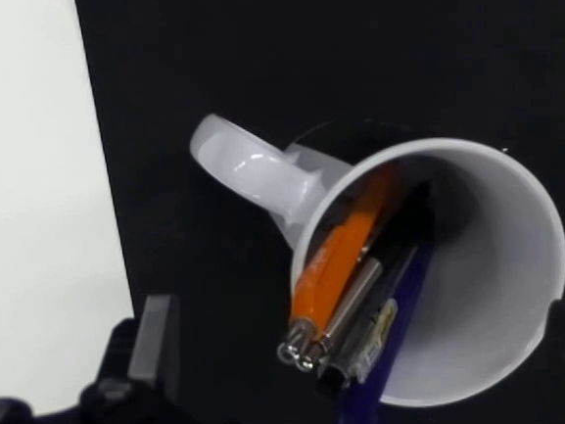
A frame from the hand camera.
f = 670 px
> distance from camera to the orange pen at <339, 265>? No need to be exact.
about 9 inches
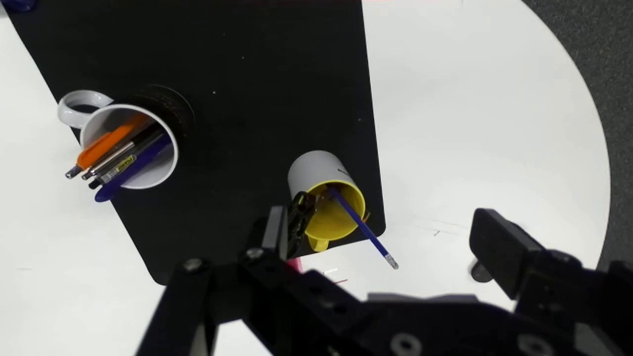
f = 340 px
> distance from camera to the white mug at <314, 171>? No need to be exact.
about 16 inches
